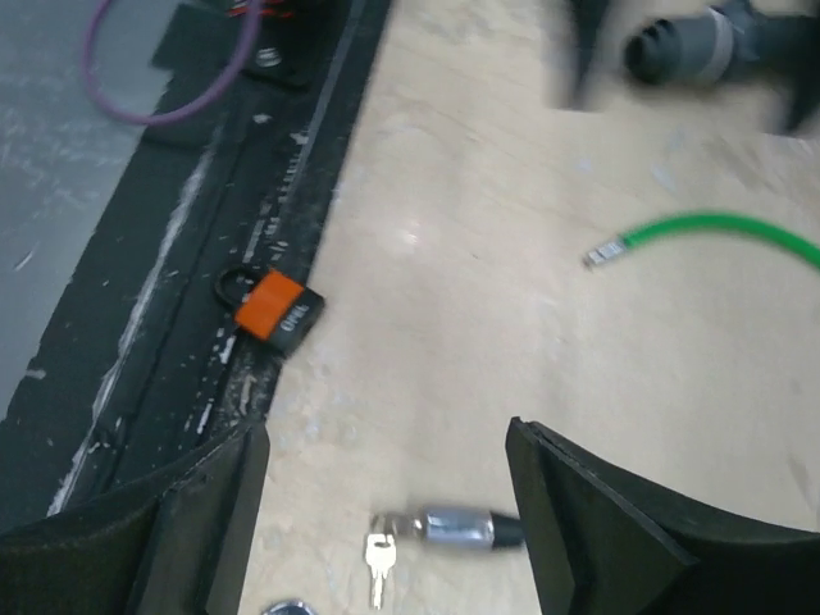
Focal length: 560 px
How far do I shift left or right to line up with the key in inches? 0.3 to the left
For the next grasp on the lock, shift left or shift right? left
What's the remaining forward stroke to the key in inches? 1.9
